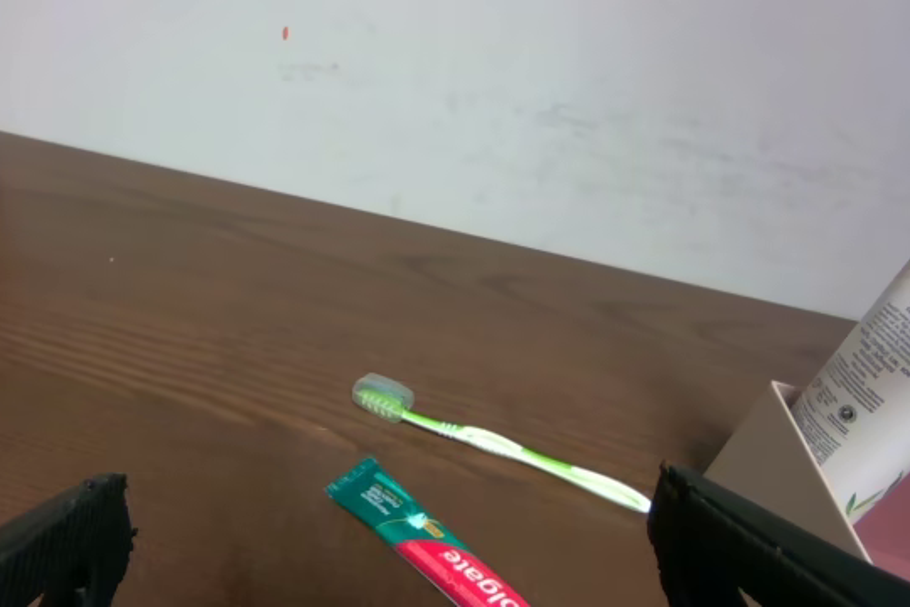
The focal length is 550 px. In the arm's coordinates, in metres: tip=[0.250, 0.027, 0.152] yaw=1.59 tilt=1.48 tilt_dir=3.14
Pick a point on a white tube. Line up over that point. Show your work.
White tube: pixel (853, 410)
Where the gripper would land: below the image
Gap right in the image ≈ 0.226 m
Gap up in the image ≈ 0.119 m
Image right, in the arm's axes = (cos(yaw), sin(yaw)) = (cos(1.59), sin(1.59)) = (-0.019, 1.000)
Image up, in the arm's axes = (-sin(yaw), cos(yaw)) = (-1.000, -0.019)
Move = gap right × image right + gap up × image up = 0.226 × (-0.019, 1.000) + 0.119 × (-1.000, -0.019) = (-0.123, 0.224) m
New position = tip + move = (0.250, 0.027) + (-0.123, 0.224) = (0.127, 0.251) m
Distance to move = √((-0.123)² + 0.224²) = 0.256 m
Lined up before moving (within 0.02 m)? 0.256 ≥ 0.02, so no
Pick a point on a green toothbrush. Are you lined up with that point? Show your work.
Green toothbrush: pixel (381, 395)
Where the gripper would land: below the image
Gap right in the image ≈ 0.033 m
Gap up in the image ≈ 0.207 m
Image right, in the arm's axes = (cos(yaw), sin(yaw)) = (cos(1.59), sin(1.59)) = (-0.019, 1.000)
Image up, in the arm's axes = (-sin(yaw), cos(yaw)) = (-1.000, -0.019)
Move = gap right × image right + gap up × image up = 0.033 × (-0.019, 1.000) + 0.207 × (-1.000, -0.019) = (-0.208, 0.029) m
New position = tip + move = (0.250, 0.027) + (-0.208, 0.029) = (0.042, 0.056) m
Distance to move = √((-0.208)² + 0.029²) = 0.210 m
Lined up (within 0.02 m)? 0.210 ≥ 0.02, so no
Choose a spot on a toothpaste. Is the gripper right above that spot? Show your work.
Toothpaste: pixel (366, 491)
Where the gripper would land: below the image
Gap right in the image ≈ 0.026 m
Gap up in the image ≈ 0.132 m
Image right, in the arm's axes = (cos(yaw), sin(yaw)) = (cos(1.59), sin(1.59)) = (-0.019, 1.000)
Image up, in the arm's axes = (-sin(yaw), cos(yaw)) = (-1.000, -0.019)
Move = gap right × image right + gap up × image up = 0.026 × (-0.019, 1.000) + 0.132 × (-1.000, -0.019) = (-0.132, 0.023) m
New position = tip + move = (0.250, 0.027) + (-0.132, 0.023) = (0.118, 0.050) m
Distance to move = √((-0.132)² + 0.023²) = 0.134 m
Lined up (within 0.02 m)? 0.134 ≥ 0.02, so no
